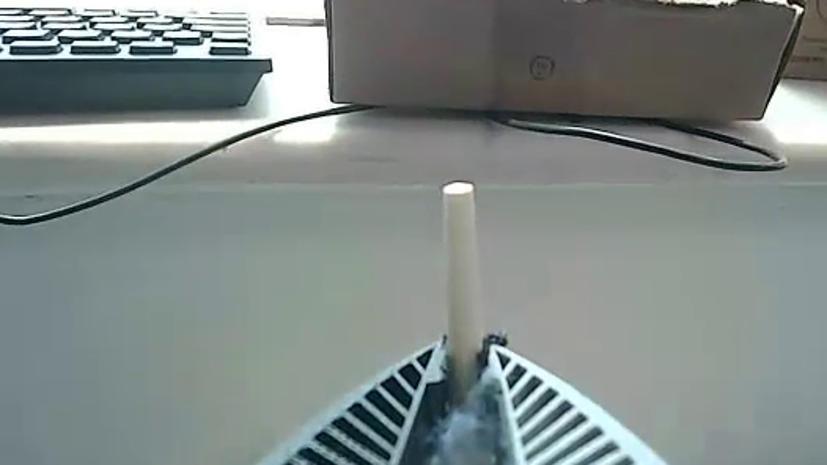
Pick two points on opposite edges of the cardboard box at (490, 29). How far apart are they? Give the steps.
Physical span ~ 17.9 cm
Edge pixels: (327, 22), (791, 42)
Span in pixels = sqrt((791 - 327)**2 + (42 - 22)**2) = 464 px
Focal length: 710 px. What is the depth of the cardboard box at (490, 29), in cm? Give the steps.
Depth = focal length * physical span / span in pixels = 710 * 17.9 / 464 = 27.4 cm
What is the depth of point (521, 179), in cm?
30.0
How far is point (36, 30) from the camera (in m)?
0.273
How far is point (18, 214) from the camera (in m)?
0.242
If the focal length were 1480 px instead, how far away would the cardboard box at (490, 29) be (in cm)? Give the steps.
Depth = focal length * physical span / span in pixels = 1480 * 17.9 / 464 = 57.1 cm
